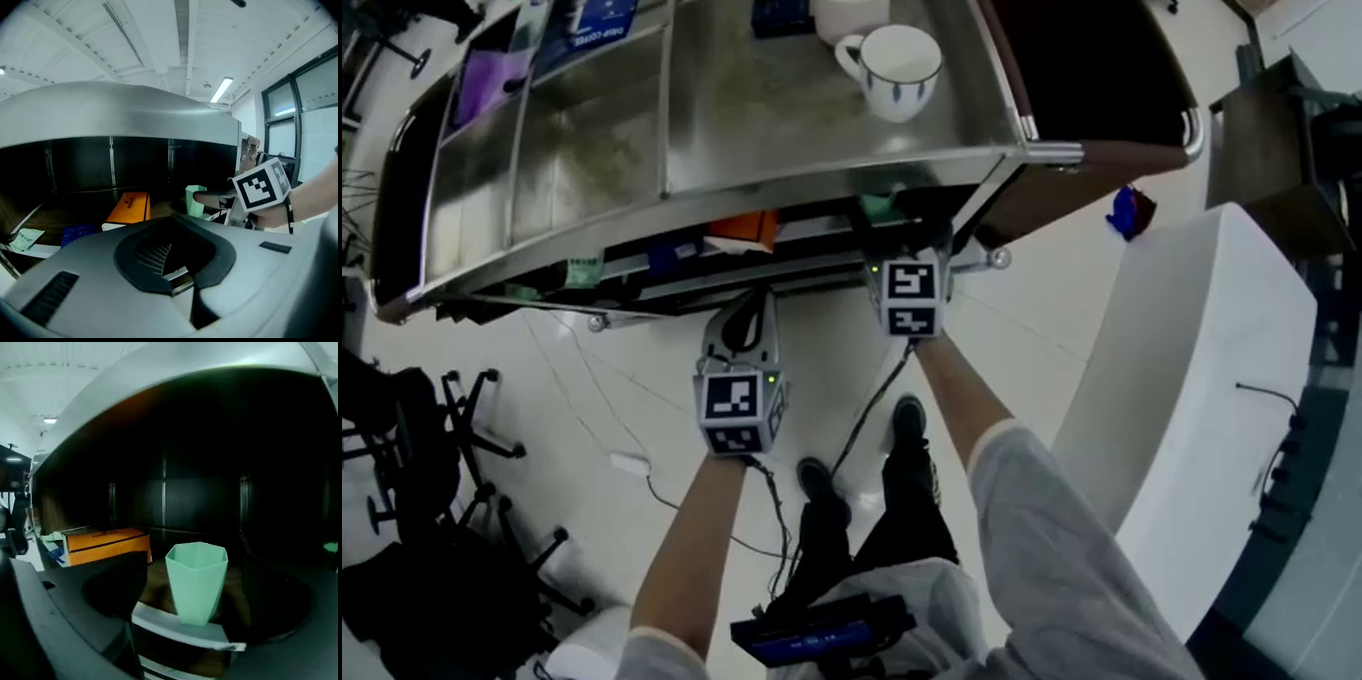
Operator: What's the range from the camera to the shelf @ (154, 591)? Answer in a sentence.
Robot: From the look of it, the shelf @ (154, 591) is 190 millimetres from the camera.
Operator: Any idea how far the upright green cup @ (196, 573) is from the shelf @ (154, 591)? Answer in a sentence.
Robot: A straight line from the upright green cup @ (196, 573) to the shelf @ (154, 591) would be 156 millimetres long.
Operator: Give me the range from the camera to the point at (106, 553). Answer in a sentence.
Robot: The distance between the camera and the point at (106, 553) comes out to 204 millimetres.
